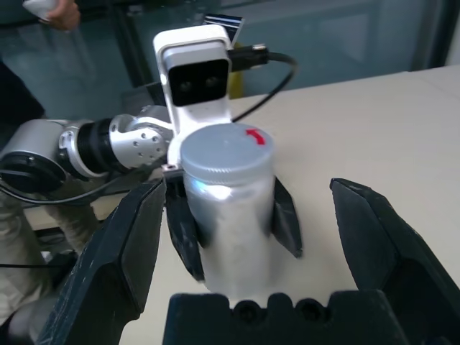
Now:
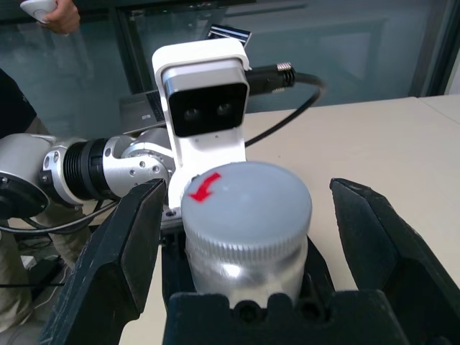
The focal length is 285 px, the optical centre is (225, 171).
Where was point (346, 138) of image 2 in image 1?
[340, 114]
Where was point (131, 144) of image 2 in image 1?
[134, 118]
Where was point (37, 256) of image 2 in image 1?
[53, 251]
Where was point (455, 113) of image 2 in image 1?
[448, 83]
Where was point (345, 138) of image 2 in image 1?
[339, 114]
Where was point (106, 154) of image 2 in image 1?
[112, 130]
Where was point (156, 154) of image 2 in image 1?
[155, 127]
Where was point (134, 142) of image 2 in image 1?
[136, 117]
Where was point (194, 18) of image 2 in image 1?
[191, 12]
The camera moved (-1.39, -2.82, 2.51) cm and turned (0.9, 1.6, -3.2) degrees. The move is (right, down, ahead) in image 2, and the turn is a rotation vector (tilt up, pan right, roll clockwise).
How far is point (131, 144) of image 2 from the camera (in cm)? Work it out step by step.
Same point in image 1: (134, 118)
Lens distortion: small
Corrected for the turn = (134, 118) rotated by (-0.9, -1.6, 3.2) degrees = (128, 117)
Parallax in y = 117 - 144 = -27 px
Pixels from centre = 117 - 171 = -54 px
Depth = (focal length * move down - pixels from centre * move ahead) / parallax = (285 * (-2.82) - (-54) * 2.51) / (-27) = (-803.7 - (-135.54)) / (-27) = -668.16 / (-27) = 24.7 cm
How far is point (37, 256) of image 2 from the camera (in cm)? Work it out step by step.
Same point in image 1: (53, 251)
Lens distortion: small
Corrected for the turn = (53, 251) rotated by (-0.9, -1.6, 3.2) degrees = (37, 247)
Parallax in y = 247 - 256 = -9 px, too small to triangulate
Estimated depth: about 115.3 cm
